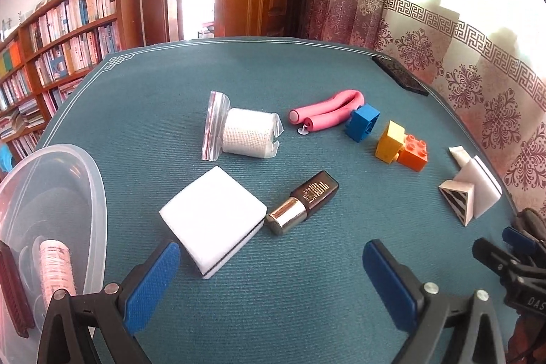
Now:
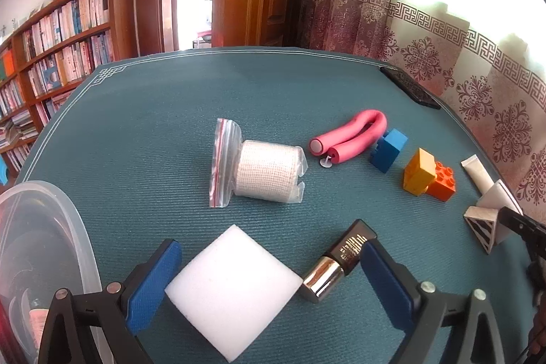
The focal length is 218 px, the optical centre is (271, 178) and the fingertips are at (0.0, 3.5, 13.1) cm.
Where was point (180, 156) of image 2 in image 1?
[180, 125]
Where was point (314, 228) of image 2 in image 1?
[287, 179]
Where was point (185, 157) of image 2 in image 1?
[185, 125]
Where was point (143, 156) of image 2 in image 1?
[149, 126]
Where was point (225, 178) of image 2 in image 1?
[215, 137]
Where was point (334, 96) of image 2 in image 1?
[320, 79]
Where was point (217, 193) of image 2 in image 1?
[208, 149]
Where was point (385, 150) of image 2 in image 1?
[357, 121]
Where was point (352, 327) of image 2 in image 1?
[315, 264]
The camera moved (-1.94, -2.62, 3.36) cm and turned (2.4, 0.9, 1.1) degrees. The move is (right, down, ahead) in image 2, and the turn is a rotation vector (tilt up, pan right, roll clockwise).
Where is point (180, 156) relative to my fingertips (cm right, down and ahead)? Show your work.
In image 1: (180, 125)
Lens distortion: too large to triangulate
Depth ≈ 17.8 cm
Right of the camera ≈ -7.9 cm
Down from the camera ≈ -1.9 cm
Offset = (right, down, depth) − fingertips = (-7.9, -1.9, 17.8) − (0.0, 3.5, 13.1) = (-7.9, -5.4, 4.7) cm
Would closing now pinch that exact spot? no
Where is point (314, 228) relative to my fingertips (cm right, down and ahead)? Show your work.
In image 1: (287, 179)
Lens distortion: small
Corrected for the turn = (287, 179) rotated by (-2.4, -0.9, -1.1) degrees = (284, 188)
Disparity in y = 188 − 228 = -40 px
Pixels from centre = 188 − 178 = 10 px
Depth = (focal length × move down − pixels from centre × move ahead) / disparity = (218 × (-2.62) − 10 × 3.36) / (-40) = (-571.16 − 33.6) / (-40) = -604.76 / (-40) = 15.1 cm
Right of the camera = (x − centre x) × depth / focal length = (314 − 271) × 15.1 / 218 = 3.0 cm
Down from the camera = (y − centre y) × depth / focal length = (228 − 178) × 15.1 / 218 = 3.5 cm
Offset = (right, down, depth) − fingertips = (3.0, 3.5, 15.1) − (0.0, 3.5, 13.1) = (3.0, 0.0, 2.0) cm
Would closing now pinch that exact spot? no
